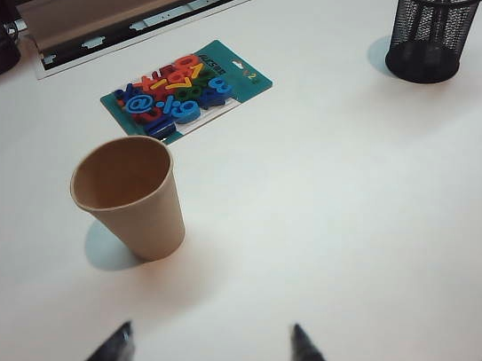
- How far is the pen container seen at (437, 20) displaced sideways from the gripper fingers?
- 8in right.
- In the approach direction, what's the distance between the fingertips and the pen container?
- 14in.
